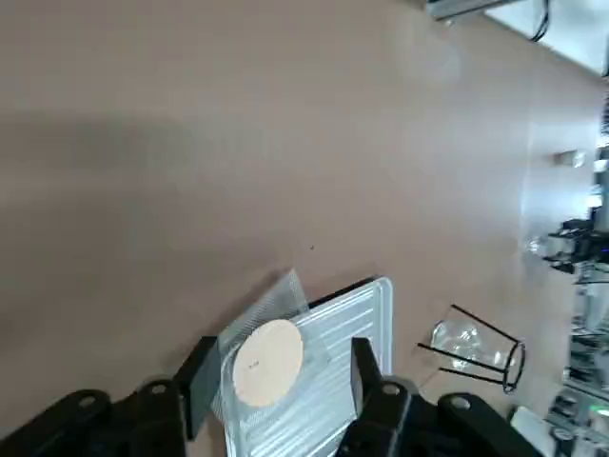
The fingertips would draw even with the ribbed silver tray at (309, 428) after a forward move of 0.24 metres.
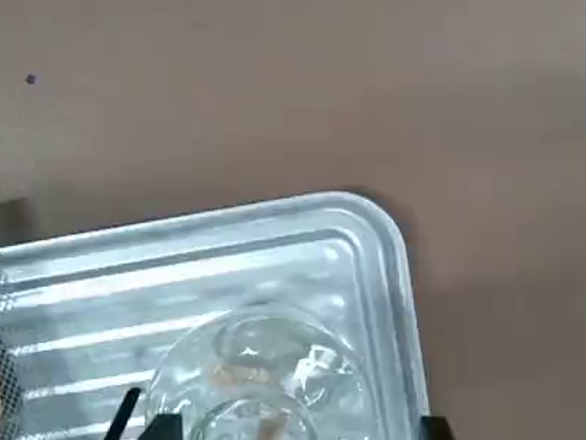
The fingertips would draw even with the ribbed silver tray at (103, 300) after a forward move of 0.07 metres.
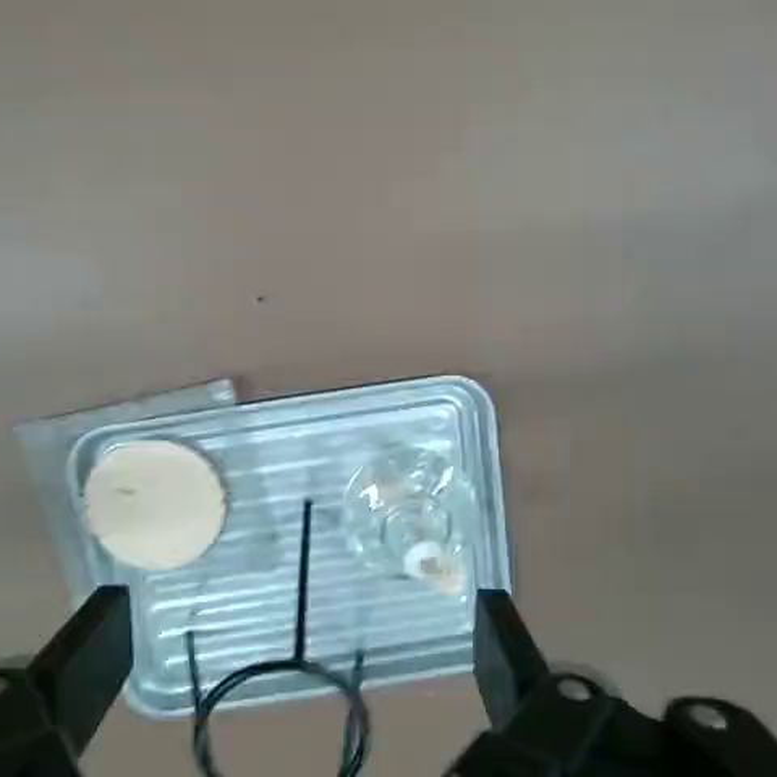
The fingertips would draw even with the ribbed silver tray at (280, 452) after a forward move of 0.23 metres.
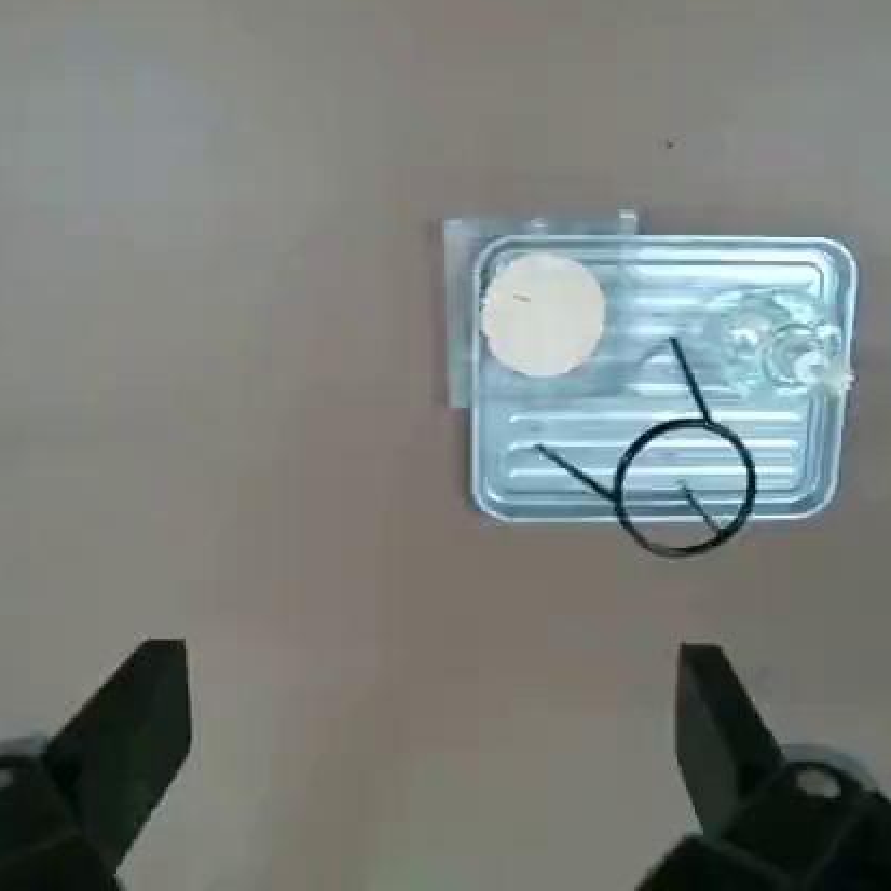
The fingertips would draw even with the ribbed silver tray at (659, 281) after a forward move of 0.42 metres.
